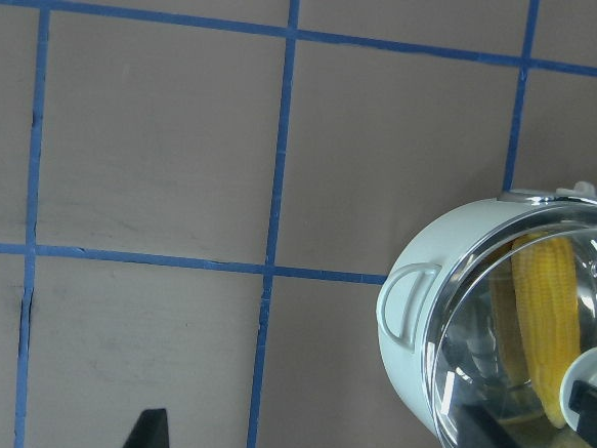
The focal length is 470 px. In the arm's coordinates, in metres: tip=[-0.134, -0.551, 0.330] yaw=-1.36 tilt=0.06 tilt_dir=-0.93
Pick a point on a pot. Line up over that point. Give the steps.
Pot: pixel (403, 350)
Spot straight below the gripper: (267, 277)
Gap right in the image ~ 0.107 m
Gap up in the image ~ -0.045 m
Image right, in the arm's axes = (cos(yaw), sin(yaw)) = (cos(-1.36), sin(-1.36)) = (0.209, -0.978)
Image up, in the arm's axes = (-sin(yaw), cos(yaw)) = (0.978, 0.209)
Move = gap right * image right + gap up * image up = 0.107 * (0.209, -0.978) + (-0.045) * (0.978, 0.209) = (-0.022, -0.114) m
Target = tip + move = (-0.134, -0.551) + (-0.022, -0.114) = (-0.156, -0.665) m
Distance to move = sqrt((-0.022)**2 + (-0.114)**2) = 0.116 m
Lined up before the move (within 0.02 m)? 0.116 >= 0.02, so no
